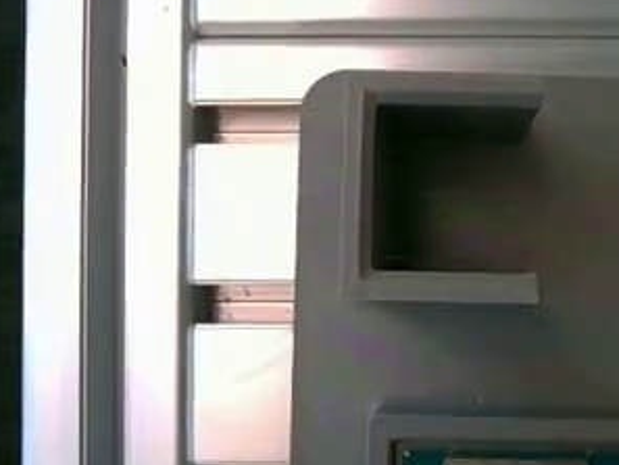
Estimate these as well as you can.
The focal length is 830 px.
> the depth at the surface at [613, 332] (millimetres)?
The depth is 168 millimetres.
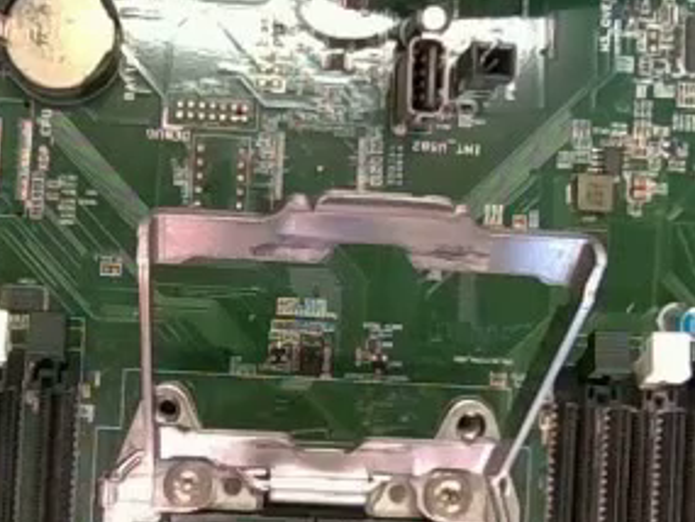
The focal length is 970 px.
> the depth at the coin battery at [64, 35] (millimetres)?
The depth is 171 millimetres.
